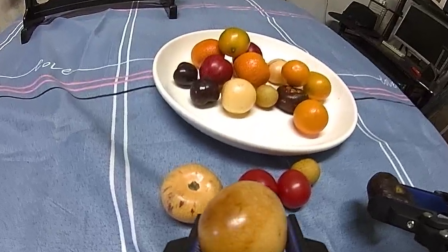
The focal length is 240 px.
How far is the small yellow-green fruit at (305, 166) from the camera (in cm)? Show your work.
Actual size ~ 2.4 cm
Edges: (298, 161), (319, 177)
Apparent size = sqrt((319 - 298)**2 + (177 - 161)**2) = 26 px
Distance from the camera = focal length * actual size / apparent size = 240 * 2.4 / 26 = 22.2 cm
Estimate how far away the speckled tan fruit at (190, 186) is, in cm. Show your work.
Actual size ~ 4.4 cm
Edges: (167, 214), (206, 167)
Apparent size = sqrt((206 - 167)**2 + (214 - 167)**2) = 61 px
Distance from the camera = focal length * actual size / apparent size = 240 * 4.4 / 61 = 17.3 cm
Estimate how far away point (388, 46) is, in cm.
100.4
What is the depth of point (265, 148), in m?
0.20
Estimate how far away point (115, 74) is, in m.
0.27
